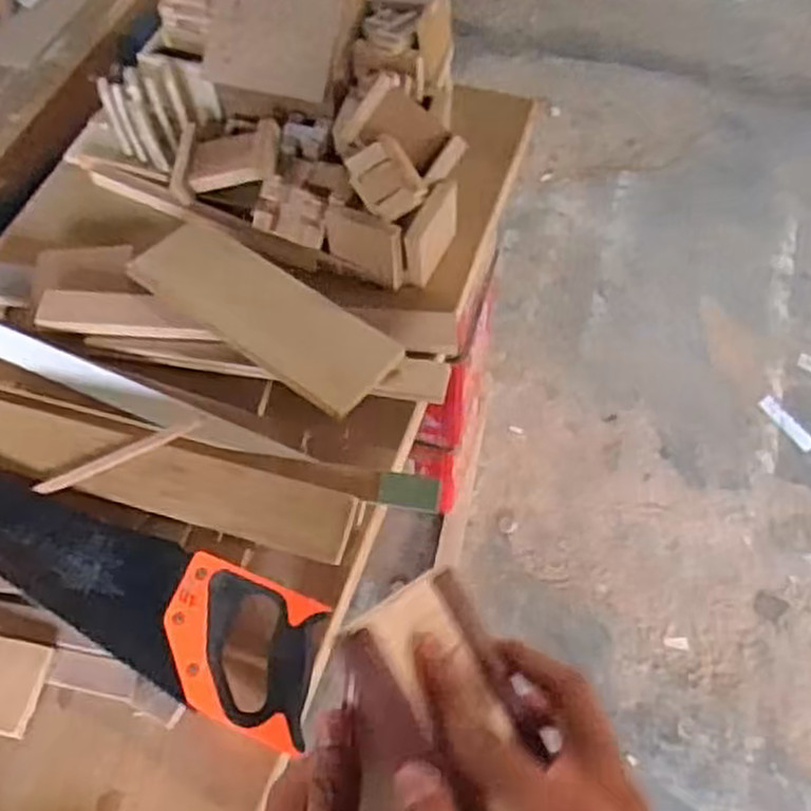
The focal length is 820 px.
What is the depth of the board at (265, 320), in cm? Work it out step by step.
Endpoints: (158, 242), (376, 387)
Actual span ≈ 25.9 cm
Span in the image = √((376 − 158)² + (387 − 242)²) = 262 px
Distance from the camera = focal length × actual span ÷ span in the image = 820 × 25.9 ÷ 262 = 81.1 cm
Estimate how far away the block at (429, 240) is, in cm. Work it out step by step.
Endpoints: (457, 184), (403, 281)
Actual span ≈ 11.9 cm
Span in the image = √((457 − 403)² + (281 − 184)²) = 111 px
Distance from the camera = focal length × actual span ÷ span in the image = 820 × 11.9 ÷ 111 = 87.9 cm
